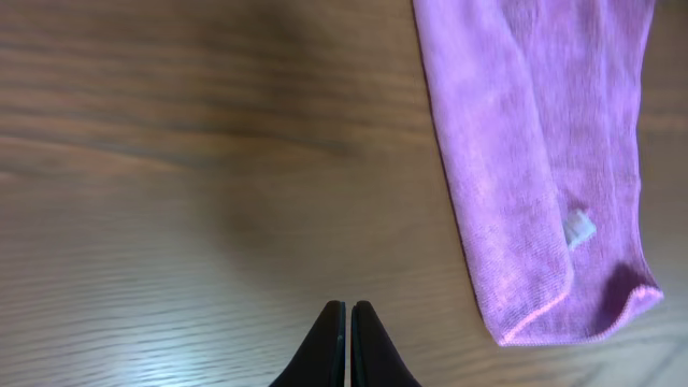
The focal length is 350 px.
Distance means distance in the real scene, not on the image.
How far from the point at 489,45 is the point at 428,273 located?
16.0 centimetres

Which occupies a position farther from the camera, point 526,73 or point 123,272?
point 526,73

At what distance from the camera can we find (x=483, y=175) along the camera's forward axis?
23.7 cm

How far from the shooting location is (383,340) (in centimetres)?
7.0

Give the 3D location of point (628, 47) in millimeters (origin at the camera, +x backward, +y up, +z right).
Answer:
(-302, 127, 245)

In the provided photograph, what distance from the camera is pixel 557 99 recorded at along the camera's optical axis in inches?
10.55

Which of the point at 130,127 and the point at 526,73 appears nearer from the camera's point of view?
the point at 130,127

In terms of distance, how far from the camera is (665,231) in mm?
309

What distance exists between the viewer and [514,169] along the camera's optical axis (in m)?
0.244

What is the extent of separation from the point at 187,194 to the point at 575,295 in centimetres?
28.3

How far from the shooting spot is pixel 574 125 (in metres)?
0.274

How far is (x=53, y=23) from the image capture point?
17.2cm

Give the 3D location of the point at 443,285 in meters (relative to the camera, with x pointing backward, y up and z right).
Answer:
(-0.235, -0.062, 0.064)

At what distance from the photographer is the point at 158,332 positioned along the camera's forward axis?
0.592 ft

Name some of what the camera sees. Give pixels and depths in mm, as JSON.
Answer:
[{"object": "tag", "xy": [582, 227], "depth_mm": 271}]

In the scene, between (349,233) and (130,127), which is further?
(349,233)

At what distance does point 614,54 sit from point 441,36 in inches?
6.94

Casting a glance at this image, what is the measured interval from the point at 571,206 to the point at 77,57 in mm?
334
